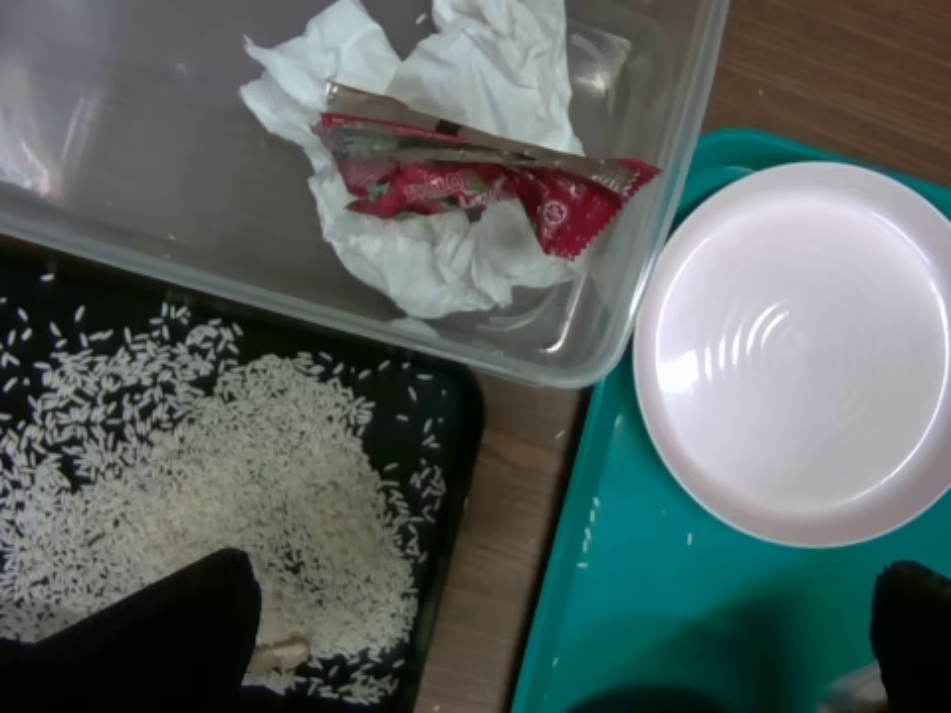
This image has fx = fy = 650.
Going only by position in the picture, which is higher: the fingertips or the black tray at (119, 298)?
the black tray at (119, 298)
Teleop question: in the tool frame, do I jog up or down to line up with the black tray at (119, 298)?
down
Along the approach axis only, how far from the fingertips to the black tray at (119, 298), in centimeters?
20.5 cm
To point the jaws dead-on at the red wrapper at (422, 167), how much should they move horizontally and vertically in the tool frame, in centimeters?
5.7 cm to the left / 2.8 cm up
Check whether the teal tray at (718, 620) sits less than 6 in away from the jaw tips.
no
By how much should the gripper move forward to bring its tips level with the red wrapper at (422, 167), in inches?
7.5 in
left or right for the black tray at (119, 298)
left
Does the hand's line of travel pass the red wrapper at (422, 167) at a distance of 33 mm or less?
no
